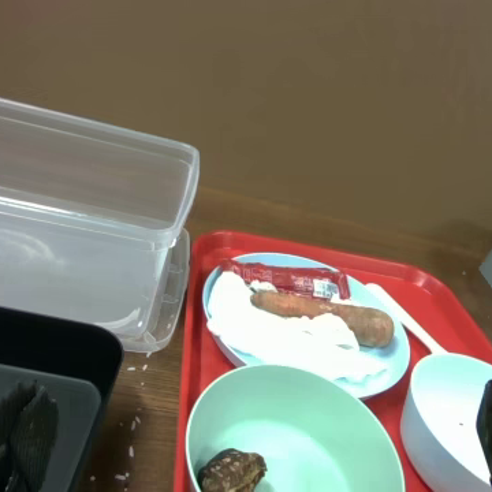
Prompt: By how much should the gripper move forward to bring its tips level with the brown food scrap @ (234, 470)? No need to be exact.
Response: 9 centimetres

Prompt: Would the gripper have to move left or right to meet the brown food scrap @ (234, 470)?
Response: left

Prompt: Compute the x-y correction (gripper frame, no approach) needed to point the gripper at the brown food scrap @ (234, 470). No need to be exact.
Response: 2 centimetres left / 14 centimetres down

